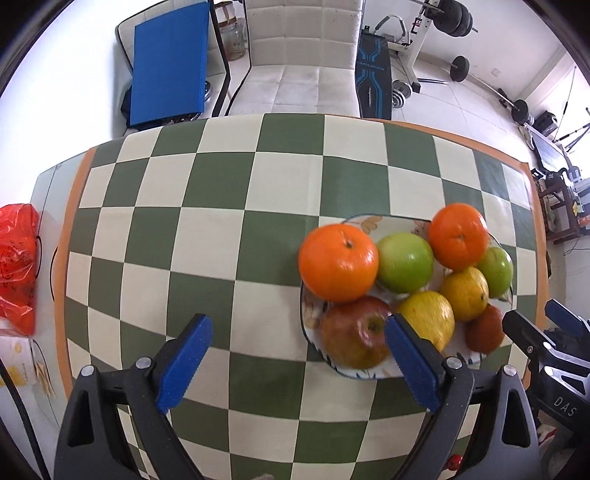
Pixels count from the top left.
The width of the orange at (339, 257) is 0.061 m.
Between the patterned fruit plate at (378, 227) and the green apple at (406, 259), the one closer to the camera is the green apple.
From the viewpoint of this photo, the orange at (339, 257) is 0.153 m away.
